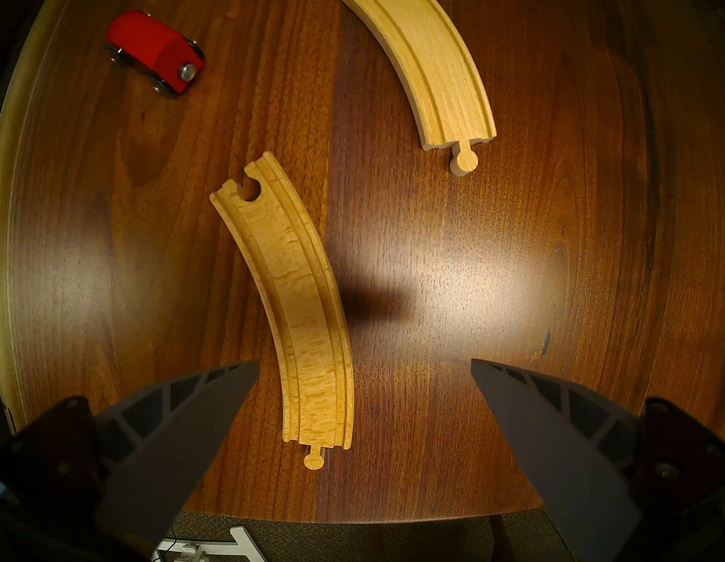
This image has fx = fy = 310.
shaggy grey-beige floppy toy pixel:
shaggy grey-beige floppy toy not found
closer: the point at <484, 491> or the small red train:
the small red train
